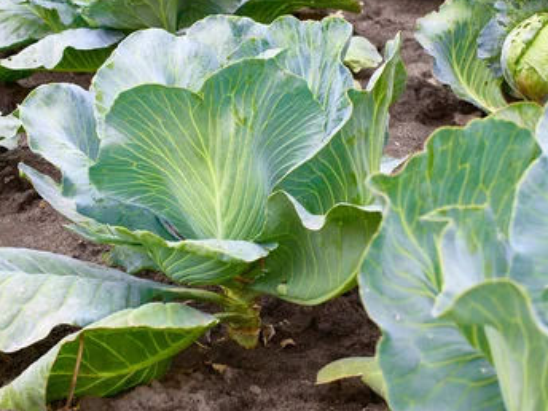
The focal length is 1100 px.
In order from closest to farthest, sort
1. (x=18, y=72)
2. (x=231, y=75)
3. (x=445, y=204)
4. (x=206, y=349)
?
(x=445, y=204) → (x=231, y=75) → (x=206, y=349) → (x=18, y=72)

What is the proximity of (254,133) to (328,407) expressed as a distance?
1.78ft

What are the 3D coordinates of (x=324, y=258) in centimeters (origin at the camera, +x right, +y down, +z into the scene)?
(9, 10, 199)

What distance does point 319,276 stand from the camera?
6.62 ft

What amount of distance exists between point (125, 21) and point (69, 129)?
43.4 inches

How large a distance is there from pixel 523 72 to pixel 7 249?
1.41 meters

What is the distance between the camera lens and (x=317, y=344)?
2.27 metres

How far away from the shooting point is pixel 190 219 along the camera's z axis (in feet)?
6.90

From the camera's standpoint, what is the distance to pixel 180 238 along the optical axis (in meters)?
2.20

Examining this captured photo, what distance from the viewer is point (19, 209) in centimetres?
282

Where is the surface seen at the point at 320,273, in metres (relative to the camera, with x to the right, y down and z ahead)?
(0.09, 0.12, 2.01)

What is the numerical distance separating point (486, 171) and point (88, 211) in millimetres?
854

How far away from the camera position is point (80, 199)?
2.12m

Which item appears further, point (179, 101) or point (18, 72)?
point (18, 72)

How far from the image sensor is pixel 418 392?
1510mm

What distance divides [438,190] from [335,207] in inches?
12.4

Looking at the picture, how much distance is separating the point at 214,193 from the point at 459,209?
29.2 inches

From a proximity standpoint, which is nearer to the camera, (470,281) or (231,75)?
(470,281)

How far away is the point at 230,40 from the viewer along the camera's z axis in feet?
7.37

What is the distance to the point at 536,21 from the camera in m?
2.87

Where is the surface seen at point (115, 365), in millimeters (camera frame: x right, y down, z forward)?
(-290, 293, 2013)

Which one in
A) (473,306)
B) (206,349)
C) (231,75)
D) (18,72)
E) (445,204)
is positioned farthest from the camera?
(18,72)

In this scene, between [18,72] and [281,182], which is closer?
[281,182]
